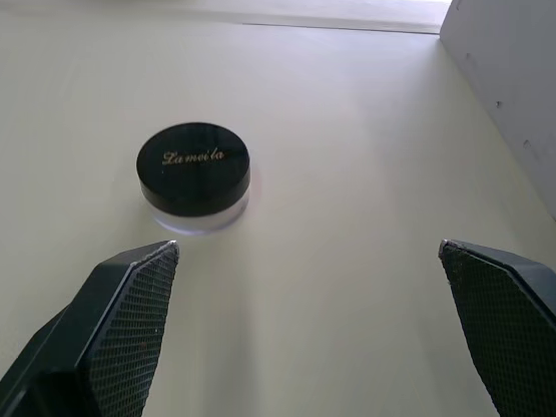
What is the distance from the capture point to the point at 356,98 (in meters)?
0.268

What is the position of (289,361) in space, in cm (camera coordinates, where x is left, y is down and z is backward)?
(-0.4, 6.0, -15.4)

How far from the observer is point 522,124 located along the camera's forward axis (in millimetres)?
235

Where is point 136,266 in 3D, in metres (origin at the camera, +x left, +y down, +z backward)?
(0.027, 0.011, -0.076)

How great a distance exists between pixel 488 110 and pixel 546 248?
0.111 metres

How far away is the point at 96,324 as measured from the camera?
6.1 centimetres

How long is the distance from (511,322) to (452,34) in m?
0.295

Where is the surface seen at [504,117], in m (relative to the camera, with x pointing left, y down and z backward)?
(-0.145, -0.058, -0.251)

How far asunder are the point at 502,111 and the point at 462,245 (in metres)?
0.202

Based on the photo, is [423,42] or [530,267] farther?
[423,42]

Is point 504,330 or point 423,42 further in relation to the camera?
point 423,42

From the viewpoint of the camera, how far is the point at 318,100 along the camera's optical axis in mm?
264

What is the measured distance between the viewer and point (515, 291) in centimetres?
7.1

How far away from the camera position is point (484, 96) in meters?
0.270

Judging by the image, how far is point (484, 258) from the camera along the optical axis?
0.083 metres

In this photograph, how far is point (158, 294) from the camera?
0.284ft

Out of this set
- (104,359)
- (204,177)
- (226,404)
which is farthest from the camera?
(204,177)

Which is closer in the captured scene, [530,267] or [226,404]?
[530,267]

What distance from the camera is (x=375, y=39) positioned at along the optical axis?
31.9 cm

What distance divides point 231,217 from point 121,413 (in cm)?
12.9

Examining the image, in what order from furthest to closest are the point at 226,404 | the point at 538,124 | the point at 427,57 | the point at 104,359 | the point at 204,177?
the point at 427,57 > the point at 538,124 > the point at 204,177 > the point at 226,404 > the point at 104,359

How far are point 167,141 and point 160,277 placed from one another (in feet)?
0.382

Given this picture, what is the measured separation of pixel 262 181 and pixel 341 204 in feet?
0.143
